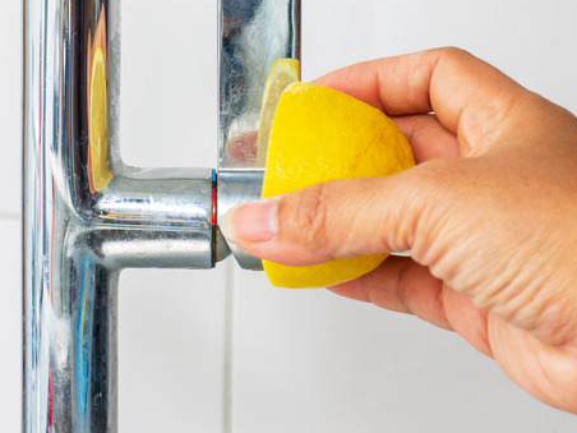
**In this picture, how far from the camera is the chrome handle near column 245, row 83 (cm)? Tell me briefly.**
Approximately 32.0 centimeters.

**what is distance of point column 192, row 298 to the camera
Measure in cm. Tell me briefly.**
Close to 45.5 centimeters.

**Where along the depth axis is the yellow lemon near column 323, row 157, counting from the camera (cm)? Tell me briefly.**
Roughly 29.1 centimeters.

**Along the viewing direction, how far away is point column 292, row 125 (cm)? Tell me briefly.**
29.1 centimeters from the camera.

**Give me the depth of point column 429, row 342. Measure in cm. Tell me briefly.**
43.0 centimeters, roughly.

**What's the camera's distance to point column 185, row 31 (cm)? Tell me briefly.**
43.9 centimeters from the camera.

